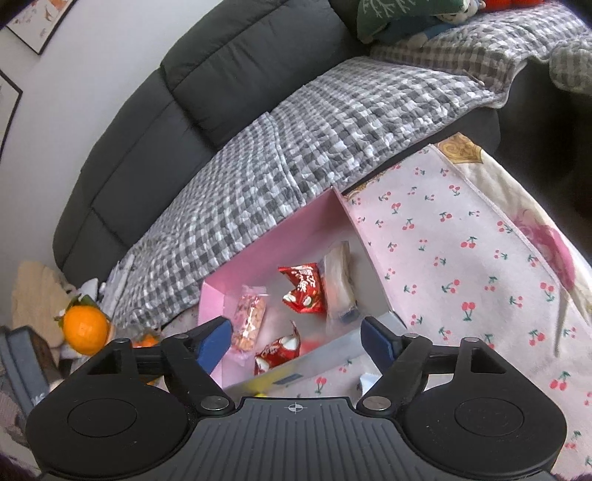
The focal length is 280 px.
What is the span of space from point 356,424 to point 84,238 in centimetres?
137.8

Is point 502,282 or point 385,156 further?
point 385,156

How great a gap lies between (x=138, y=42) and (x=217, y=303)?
1.080 meters

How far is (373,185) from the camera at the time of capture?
0.346 m

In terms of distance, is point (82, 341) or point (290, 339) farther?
point (82, 341)

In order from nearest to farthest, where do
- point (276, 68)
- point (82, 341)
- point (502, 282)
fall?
1. point (502, 282)
2. point (82, 341)
3. point (276, 68)

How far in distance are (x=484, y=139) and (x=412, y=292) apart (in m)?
0.287

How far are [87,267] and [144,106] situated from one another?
2.591 ft

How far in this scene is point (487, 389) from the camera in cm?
5.0

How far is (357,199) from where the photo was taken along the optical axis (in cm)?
35.8

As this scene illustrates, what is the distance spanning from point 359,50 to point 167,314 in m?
0.833

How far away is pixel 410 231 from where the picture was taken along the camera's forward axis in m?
0.280

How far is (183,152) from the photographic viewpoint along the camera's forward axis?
2.665 feet

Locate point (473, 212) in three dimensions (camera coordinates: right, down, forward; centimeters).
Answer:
(18.1, -4.4, 24.0)

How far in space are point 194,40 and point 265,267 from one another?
0.805m

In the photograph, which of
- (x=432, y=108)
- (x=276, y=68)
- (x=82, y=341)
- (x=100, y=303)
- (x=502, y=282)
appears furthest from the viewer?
(x=100, y=303)

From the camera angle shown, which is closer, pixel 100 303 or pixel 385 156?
pixel 385 156

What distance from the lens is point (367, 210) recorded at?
0.342 m

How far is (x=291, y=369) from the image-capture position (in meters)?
0.238

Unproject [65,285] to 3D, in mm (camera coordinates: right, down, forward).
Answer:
(-1181, 155, 1040)

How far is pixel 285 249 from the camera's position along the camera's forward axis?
39.4cm

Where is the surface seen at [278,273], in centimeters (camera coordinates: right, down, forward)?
(-2.6, 2.5, 38.3)

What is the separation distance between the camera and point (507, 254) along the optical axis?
193mm
